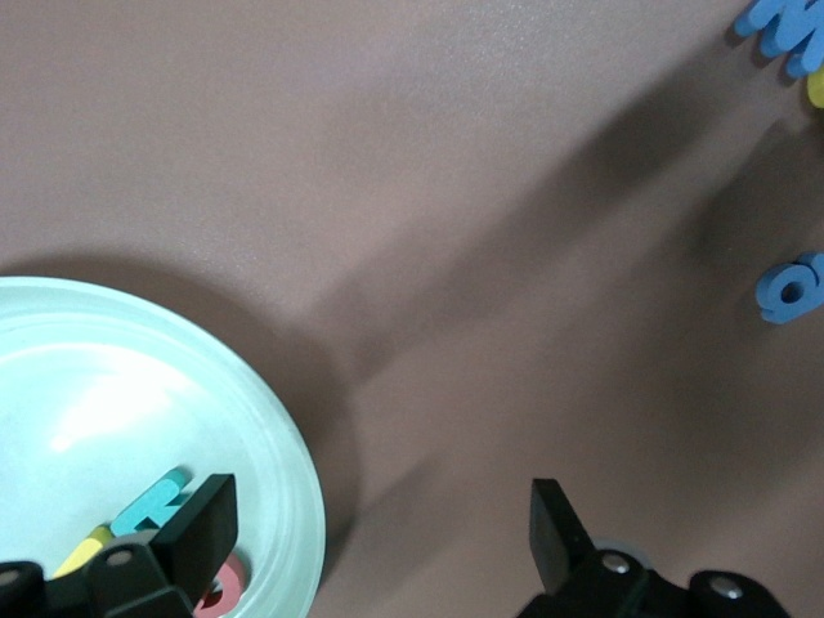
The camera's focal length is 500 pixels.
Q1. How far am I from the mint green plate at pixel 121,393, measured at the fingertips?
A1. 119 millimetres

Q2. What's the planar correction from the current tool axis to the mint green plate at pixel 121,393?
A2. 109 millimetres left; 27 millimetres up

